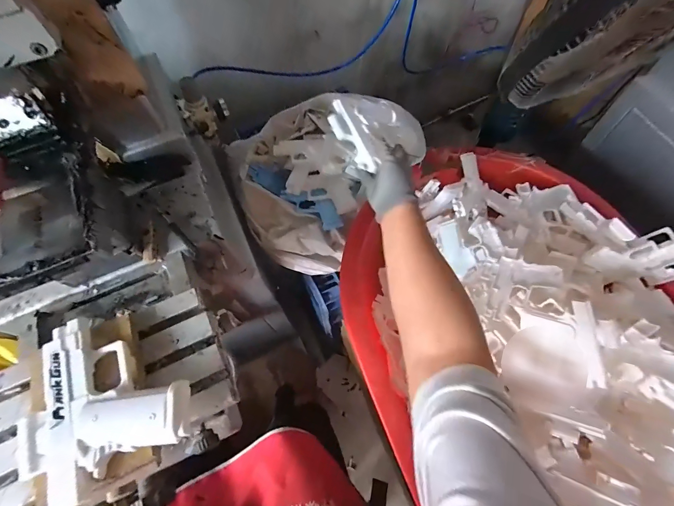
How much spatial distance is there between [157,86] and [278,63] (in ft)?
1.71

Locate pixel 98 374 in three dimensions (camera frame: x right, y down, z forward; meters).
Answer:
(-0.208, 0.106, 0.280)

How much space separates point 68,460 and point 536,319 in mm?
637

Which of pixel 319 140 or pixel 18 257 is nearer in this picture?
pixel 18 257

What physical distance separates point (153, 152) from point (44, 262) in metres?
0.29

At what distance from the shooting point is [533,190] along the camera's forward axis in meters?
0.70

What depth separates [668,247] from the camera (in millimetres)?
558

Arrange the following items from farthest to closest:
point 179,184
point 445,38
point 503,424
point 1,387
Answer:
point 445,38
point 179,184
point 1,387
point 503,424

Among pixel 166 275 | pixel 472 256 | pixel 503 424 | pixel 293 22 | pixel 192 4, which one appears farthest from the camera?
pixel 293 22

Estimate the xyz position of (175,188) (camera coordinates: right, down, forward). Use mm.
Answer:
(-239, -95, 474)

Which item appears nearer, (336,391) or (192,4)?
(192,4)

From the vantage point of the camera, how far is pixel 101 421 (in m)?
0.25

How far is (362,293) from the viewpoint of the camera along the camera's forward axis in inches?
23.31

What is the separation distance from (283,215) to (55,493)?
514 millimetres

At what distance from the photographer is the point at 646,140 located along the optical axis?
0.79m

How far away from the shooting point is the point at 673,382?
0.48 meters

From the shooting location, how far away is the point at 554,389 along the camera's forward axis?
21.04 inches

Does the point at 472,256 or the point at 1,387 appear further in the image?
the point at 472,256

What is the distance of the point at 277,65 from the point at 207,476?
1047 mm

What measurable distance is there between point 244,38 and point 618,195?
3.690ft

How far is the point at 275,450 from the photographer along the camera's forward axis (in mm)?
536

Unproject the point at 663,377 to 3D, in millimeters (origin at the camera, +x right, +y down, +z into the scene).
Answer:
(508, 194, 500)

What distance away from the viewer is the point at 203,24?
33.01 inches
